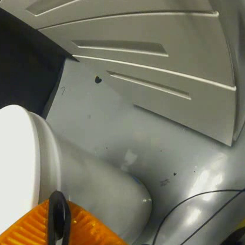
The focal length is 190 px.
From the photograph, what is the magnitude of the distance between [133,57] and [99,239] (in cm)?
28.1

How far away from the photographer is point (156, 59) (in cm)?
26.3

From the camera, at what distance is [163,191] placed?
19.89 inches

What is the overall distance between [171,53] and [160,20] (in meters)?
0.06

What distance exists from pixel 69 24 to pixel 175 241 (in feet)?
1.87

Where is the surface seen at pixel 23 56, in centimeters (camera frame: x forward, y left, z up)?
(92.8, 53.8, 44.0)

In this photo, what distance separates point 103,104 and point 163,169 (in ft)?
1.19

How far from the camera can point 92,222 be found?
10.6 centimetres

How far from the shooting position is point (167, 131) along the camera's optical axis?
57.1 cm

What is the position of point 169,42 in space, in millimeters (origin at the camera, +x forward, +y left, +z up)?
(200, -60, 102)

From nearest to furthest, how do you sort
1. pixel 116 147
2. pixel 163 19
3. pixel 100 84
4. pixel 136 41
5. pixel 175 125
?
1. pixel 163 19
2. pixel 136 41
3. pixel 175 125
4. pixel 116 147
5. pixel 100 84

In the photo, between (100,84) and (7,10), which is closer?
(7,10)

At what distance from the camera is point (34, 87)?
1.03 m

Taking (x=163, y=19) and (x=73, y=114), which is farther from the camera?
(x=73, y=114)

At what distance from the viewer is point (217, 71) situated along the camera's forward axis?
19.9cm

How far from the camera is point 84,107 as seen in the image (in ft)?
2.66

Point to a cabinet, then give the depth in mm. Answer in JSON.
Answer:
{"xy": [151, 38], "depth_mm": 212}

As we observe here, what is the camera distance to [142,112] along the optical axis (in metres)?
0.63
